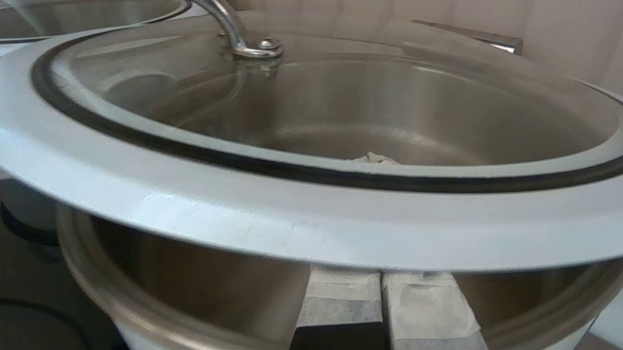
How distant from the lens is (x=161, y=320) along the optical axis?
0.117 m

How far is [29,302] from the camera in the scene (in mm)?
289

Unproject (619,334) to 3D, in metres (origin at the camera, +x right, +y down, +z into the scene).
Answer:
(0.136, 0.070, 0.155)

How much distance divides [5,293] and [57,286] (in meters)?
0.036

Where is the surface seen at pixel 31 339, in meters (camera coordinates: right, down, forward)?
(-0.184, 0.109, 0.262)

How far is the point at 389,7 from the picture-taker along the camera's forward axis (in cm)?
45.9

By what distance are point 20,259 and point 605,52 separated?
525 mm

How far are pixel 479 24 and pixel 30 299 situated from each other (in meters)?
0.463

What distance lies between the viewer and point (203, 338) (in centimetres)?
11.1

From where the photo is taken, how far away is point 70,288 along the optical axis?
29.8 centimetres

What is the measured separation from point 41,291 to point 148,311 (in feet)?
0.775

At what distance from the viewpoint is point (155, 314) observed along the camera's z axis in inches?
4.68

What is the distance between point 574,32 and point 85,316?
459 mm

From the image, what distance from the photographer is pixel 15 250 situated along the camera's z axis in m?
0.337

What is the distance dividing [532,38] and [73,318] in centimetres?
45.1

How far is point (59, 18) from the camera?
631mm

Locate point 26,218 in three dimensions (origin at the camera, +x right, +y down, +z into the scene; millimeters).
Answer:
(-263, 41, 374)

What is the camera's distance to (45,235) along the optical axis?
0.352m
